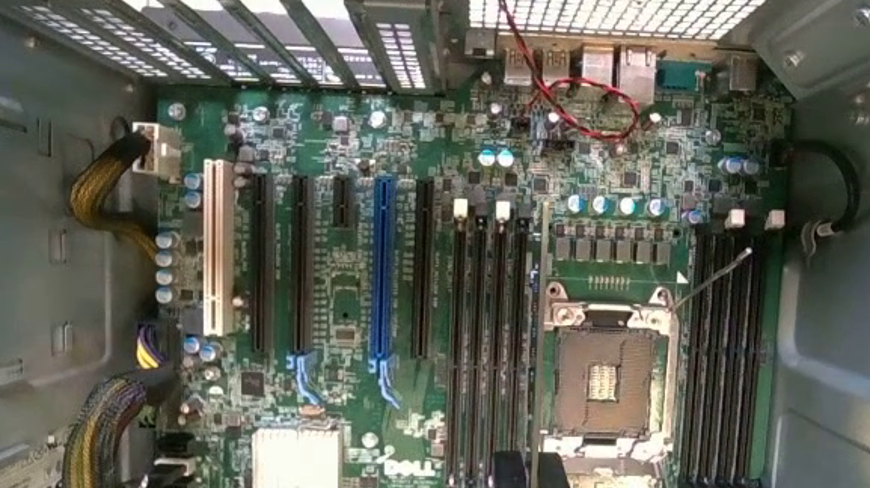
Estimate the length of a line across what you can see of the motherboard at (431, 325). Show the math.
Physical span ≈ 31.3 cm
Edges: (169, 339), (775, 308)
Span in the image = √((775 - 169)² + (339 - 308)²) = 607 px
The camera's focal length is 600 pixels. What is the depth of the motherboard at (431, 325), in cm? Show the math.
Depth = focal length × physical span / span in the image = 600 × 31.3 / 607 = 30.9 cm
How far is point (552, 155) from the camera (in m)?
0.30
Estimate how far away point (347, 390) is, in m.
0.31
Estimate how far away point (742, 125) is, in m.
0.30
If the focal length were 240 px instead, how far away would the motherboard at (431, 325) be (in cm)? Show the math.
Depth = focal length × physical span / span in the image = 240 × 31.3 / 607 = 12.4 cm
